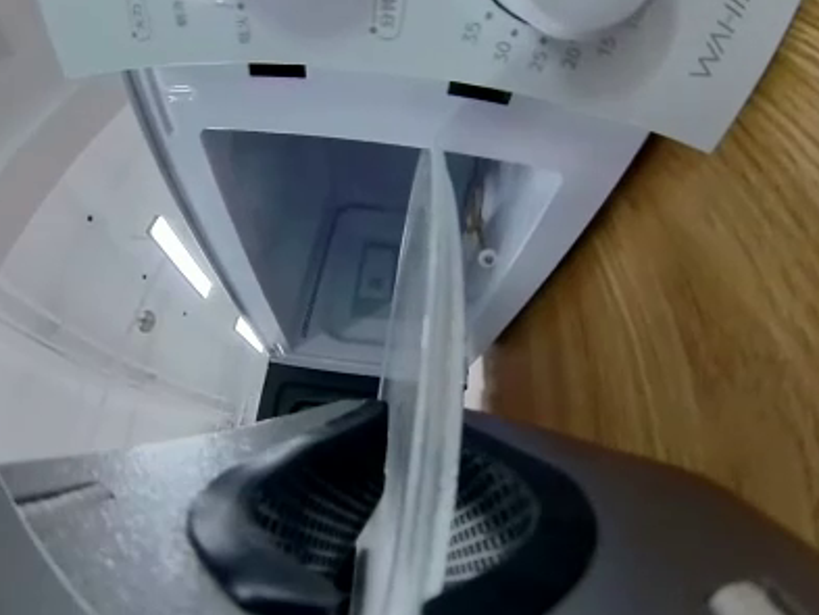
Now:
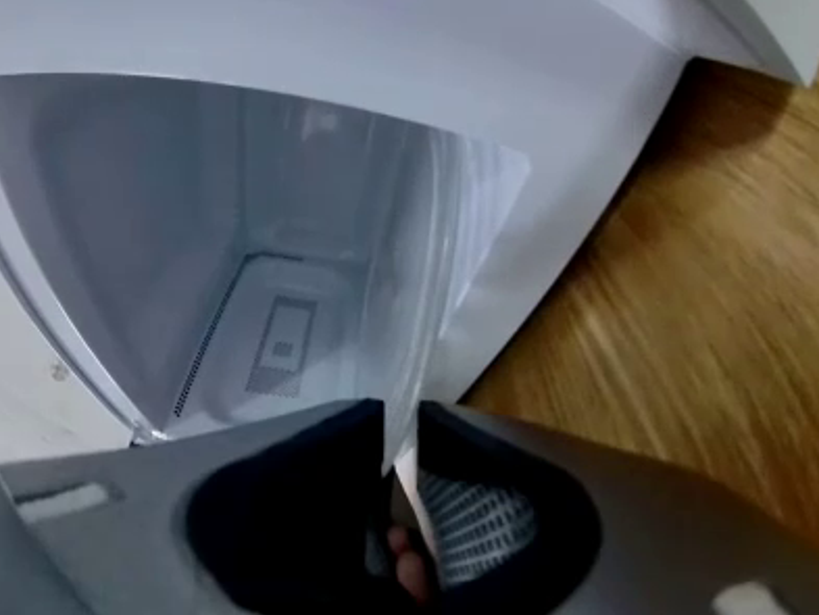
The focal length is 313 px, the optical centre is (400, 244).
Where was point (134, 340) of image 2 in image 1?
[280, 283]
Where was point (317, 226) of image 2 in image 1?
[396, 180]
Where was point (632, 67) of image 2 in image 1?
[620, 128]
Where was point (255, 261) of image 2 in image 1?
[345, 213]
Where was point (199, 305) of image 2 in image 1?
[309, 252]
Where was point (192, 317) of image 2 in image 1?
[307, 262]
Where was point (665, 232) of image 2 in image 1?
[645, 210]
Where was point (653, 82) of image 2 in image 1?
[634, 133]
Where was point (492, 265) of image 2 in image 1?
[542, 226]
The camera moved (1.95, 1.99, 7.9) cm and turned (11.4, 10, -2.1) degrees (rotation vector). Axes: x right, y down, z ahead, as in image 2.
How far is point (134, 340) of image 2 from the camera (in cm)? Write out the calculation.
Same point in image 1: (280, 283)
Lens distortion: too large to triangulate
Depth by eye ≈ 17.7 cm
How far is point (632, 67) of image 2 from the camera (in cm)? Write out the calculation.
Same point in image 1: (620, 128)
Lens distortion: too large to triangulate
Depth by eye ≈ 5.8 cm
